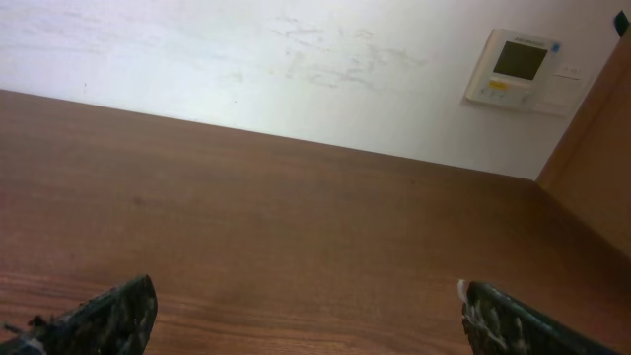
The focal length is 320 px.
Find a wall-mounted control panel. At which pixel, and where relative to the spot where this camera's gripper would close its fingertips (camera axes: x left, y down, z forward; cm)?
(515,67), offset (-36.1, -23.0, 47.1)

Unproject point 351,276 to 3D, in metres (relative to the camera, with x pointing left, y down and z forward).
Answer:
(-0.041, 0.106, 0.339)

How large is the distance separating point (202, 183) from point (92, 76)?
32.8 cm

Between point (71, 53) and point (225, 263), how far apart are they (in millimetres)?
488

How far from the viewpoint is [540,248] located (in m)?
0.461

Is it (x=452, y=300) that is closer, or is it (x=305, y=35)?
(x=452, y=300)

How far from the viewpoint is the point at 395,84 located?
58.2cm

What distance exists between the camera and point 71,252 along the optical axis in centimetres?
29.4

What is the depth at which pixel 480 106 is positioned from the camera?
1.995 feet

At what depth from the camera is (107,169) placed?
0.417m

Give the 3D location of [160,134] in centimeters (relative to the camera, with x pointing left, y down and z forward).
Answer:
(25.5, -7.1, 53.3)

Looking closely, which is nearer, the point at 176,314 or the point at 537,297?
the point at 176,314

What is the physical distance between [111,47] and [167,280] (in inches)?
17.62

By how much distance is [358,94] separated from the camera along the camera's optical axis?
590 millimetres

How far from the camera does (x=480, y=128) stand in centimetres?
63.2

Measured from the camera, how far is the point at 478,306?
87 millimetres

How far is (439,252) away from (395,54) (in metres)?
0.345

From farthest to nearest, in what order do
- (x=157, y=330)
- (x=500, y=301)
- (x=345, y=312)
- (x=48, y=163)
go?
(x=48, y=163) > (x=345, y=312) > (x=157, y=330) > (x=500, y=301)
